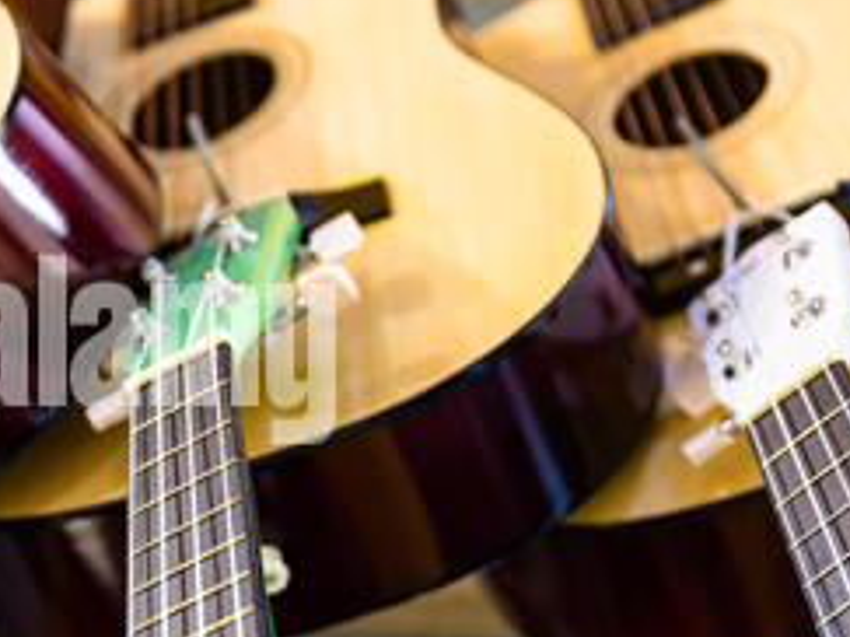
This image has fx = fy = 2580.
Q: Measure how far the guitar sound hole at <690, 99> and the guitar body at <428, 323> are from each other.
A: approximately 31 cm
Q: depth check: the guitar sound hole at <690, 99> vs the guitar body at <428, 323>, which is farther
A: the guitar sound hole
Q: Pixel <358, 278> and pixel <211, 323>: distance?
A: approximately 10 cm
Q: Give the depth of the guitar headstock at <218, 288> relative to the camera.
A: approximately 118 cm
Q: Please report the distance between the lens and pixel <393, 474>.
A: approximately 117 cm
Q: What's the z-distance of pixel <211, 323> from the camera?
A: approximately 117 cm
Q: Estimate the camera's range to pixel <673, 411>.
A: approximately 127 cm
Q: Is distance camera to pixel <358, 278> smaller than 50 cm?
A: no
